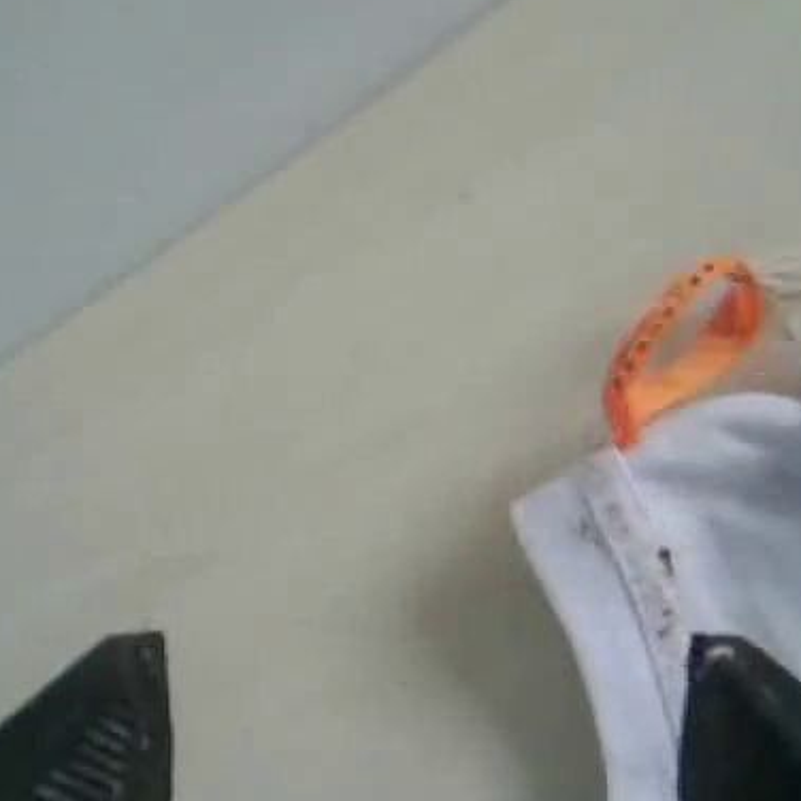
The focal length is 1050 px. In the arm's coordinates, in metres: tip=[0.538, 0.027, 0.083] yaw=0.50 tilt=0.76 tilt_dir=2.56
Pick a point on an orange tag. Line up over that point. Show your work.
Orange tag: pixel (640, 393)
Going straight down, the gripper lands at: (650, 728)
Offset right in the picture ≈ 0.002 m
Offset up in the picture ≈ 0.075 m
Picture right, in the arm's axes = (cos(yaw), sin(yaw)) = (cos(0.50), sin(0.50)) = (0.878, 0.479)
Picture up, in the arm's axes = (-sin(yaw), cos(yaw)) = (-0.479, 0.878)
Move = offset right · picture right + offset up · picture up = 0.002 · (0.878, 0.479) + 0.075 · (-0.479, 0.878) = (-0.034, 0.067) m
Target = tip + move = (0.538, 0.027) + (-0.034, 0.067) = (0.504, 0.094) m
Distance to move = √((-0.034)² + 0.067²) = 0.075 m
Lined up already (within 0.02 m)? 0.075 ≥ 0.02, so no
